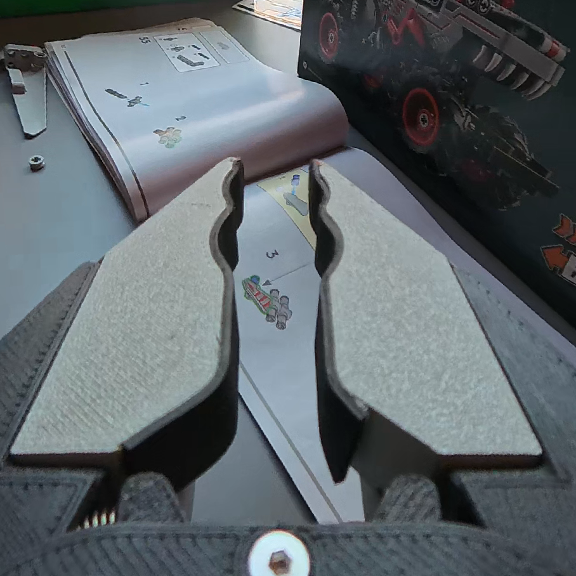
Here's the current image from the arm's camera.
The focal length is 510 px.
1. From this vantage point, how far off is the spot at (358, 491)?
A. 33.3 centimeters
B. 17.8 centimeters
B
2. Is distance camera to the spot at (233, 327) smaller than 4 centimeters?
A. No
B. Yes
A
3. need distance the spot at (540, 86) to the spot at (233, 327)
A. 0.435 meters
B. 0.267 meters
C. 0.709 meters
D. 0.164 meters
D
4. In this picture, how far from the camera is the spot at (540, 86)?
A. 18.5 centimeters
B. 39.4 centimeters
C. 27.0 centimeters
A
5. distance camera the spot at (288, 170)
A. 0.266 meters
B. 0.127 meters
A
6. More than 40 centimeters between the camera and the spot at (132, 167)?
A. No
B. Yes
A
